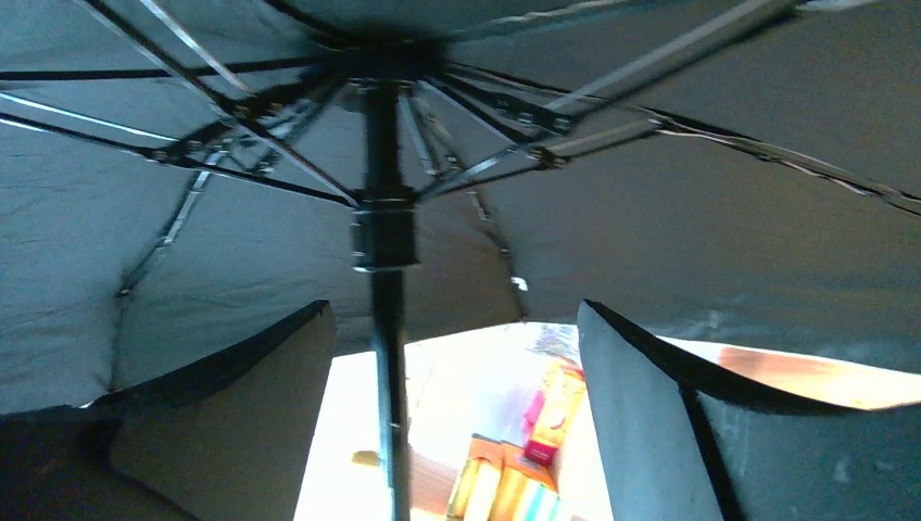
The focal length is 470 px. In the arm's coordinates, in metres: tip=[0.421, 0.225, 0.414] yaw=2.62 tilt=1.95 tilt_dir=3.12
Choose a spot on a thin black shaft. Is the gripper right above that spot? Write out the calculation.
Thin black shaft: at (385, 178)
Going straight down, the gripper lands at: (437, 314)
Offset right in the image ≈ 0.031 m, ignoring height (the point only appears left of the landing spot because of the viewpoint)
Offset up in the image ≈ -0.013 m, ignoring height (the point only appears above the landing spot because of the viewpoint)
Image right, in the arm's axes = (cos(yaw), sin(yaw)) = (cos(2.62), sin(2.62)) = (-0.867, 0.498)
Image up, in the arm's axes = (-sin(yaw), cos(yaw)) = (-0.498, -0.867)
Move = offset right × image right + offset up × image up = 0.031 × (-0.867, 0.498) + (-0.013) × (-0.498, -0.867) = (-0.020, 0.027) m
Goal = tip + move = (0.421, 0.225) + (-0.020, 0.027) = (0.401, 0.252) m
Distance to move = √((-0.020)² + 0.027²) = 0.034 m
Lined up (within 0.02 m)? 0.034 ≥ 0.02, so no
